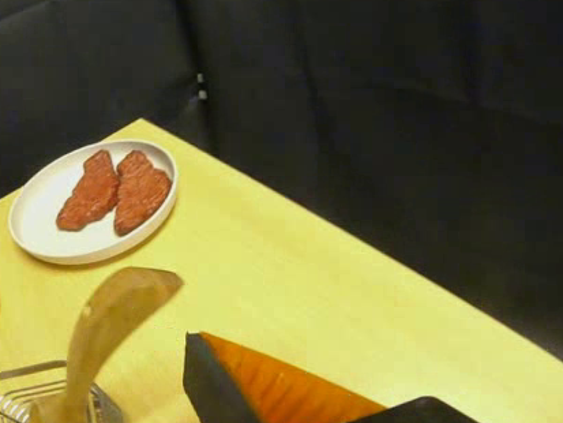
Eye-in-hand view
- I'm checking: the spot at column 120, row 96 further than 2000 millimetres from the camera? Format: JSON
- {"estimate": false}
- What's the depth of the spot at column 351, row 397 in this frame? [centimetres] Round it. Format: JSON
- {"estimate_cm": 11}
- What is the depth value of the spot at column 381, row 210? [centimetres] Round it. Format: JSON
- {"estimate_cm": 94}
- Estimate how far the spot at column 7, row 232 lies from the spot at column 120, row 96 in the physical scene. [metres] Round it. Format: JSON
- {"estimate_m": 0.42}
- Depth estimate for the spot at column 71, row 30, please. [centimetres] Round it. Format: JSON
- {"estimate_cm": 62}
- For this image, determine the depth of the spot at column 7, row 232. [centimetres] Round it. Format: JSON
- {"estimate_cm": 44}
